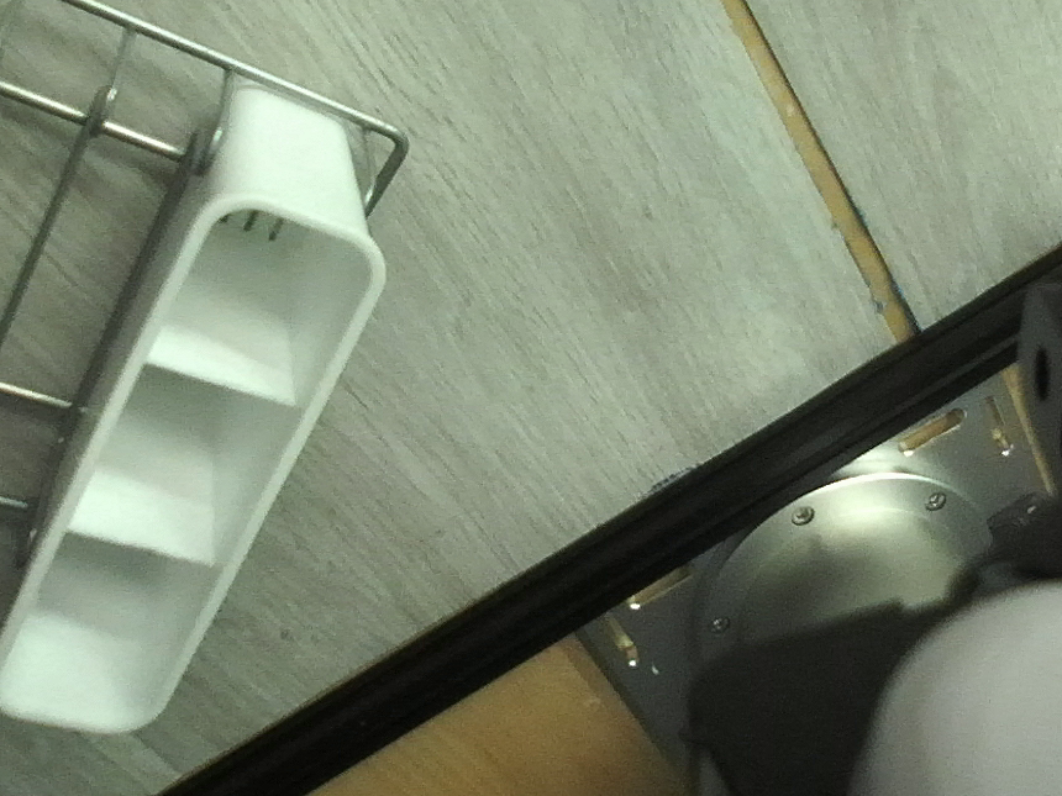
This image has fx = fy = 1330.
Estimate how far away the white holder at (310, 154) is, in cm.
34.4
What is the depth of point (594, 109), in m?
0.418
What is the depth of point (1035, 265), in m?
0.496
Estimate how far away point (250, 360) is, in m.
0.325
